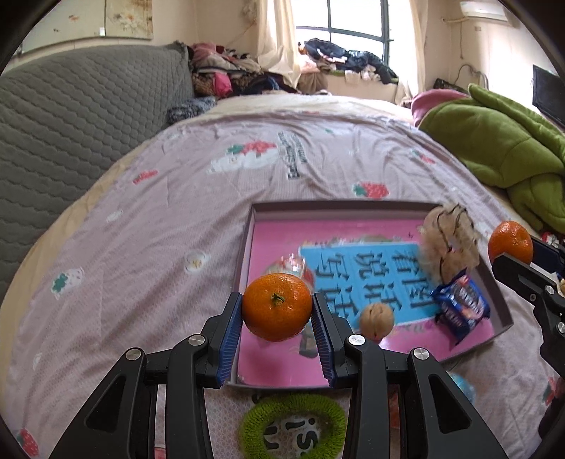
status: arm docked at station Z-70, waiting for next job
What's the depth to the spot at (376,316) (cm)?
16.3
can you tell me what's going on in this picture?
a black robot gripper holds an orange fruit above a shallow pink-bottomed box on a bed, with clothes piled near a window behind it.
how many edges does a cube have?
a cube has 12 edges.
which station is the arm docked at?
station Z-70
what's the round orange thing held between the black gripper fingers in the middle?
a tangerine or small orange
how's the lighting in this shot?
it's mostly soft daylight, with the window in the back looking very bright.
